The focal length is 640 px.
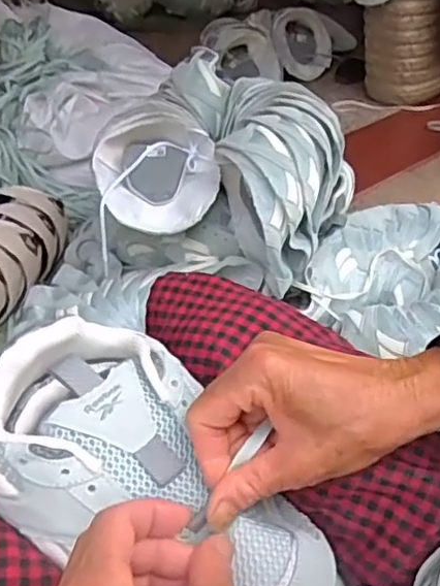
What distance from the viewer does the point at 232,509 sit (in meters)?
0.333

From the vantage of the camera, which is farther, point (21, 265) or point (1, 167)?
point (1, 167)

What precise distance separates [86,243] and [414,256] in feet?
1.721

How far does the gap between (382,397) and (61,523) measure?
170mm

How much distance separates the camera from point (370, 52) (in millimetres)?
1513

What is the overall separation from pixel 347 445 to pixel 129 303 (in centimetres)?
58.6

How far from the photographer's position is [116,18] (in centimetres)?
219.6

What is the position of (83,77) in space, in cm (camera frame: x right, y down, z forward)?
(-25.4, -41.1, 127.7)

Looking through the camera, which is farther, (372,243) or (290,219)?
(372,243)

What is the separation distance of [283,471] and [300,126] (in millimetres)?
617

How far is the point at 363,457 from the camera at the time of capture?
0.321 m

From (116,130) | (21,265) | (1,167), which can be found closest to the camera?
(116,130)

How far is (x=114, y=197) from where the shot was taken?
0.843 m

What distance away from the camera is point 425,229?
3.123ft

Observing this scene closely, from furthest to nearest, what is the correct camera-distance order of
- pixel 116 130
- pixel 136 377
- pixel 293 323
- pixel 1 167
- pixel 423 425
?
1. pixel 1 167
2. pixel 116 130
3. pixel 293 323
4. pixel 136 377
5. pixel 423 425

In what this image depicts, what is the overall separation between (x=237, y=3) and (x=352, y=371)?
2.145 m

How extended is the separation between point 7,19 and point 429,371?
4.467ft

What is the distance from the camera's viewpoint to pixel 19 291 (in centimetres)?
100.3

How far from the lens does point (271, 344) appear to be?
0.334m

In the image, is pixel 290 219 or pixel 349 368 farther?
pixel 290 219

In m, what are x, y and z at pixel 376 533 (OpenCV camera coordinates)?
(0.091, 0.140, 0.368)

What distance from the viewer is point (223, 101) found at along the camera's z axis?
1013 mm

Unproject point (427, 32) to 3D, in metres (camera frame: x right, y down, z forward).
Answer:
(0.477, -0.603, 1.423)
